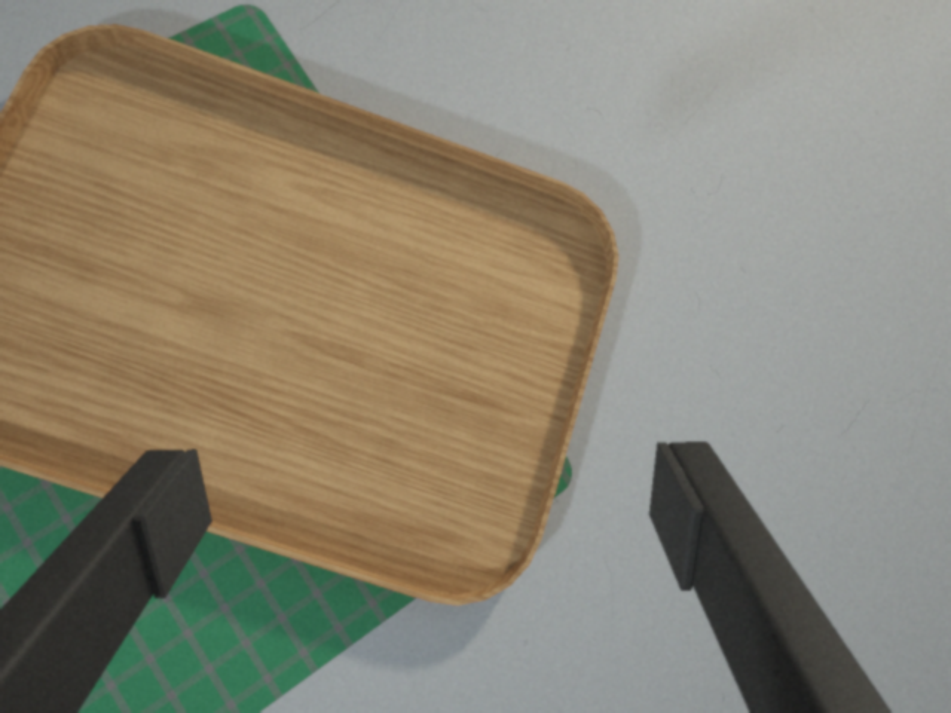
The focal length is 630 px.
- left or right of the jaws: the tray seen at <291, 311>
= left
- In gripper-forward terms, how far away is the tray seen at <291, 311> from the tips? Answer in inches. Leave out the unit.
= 6.0
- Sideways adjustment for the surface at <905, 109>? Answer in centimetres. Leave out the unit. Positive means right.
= +23.9
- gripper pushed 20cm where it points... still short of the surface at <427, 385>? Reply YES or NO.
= NO
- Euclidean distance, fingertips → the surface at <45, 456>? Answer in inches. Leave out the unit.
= 8.0
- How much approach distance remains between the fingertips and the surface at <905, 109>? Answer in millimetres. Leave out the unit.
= 251
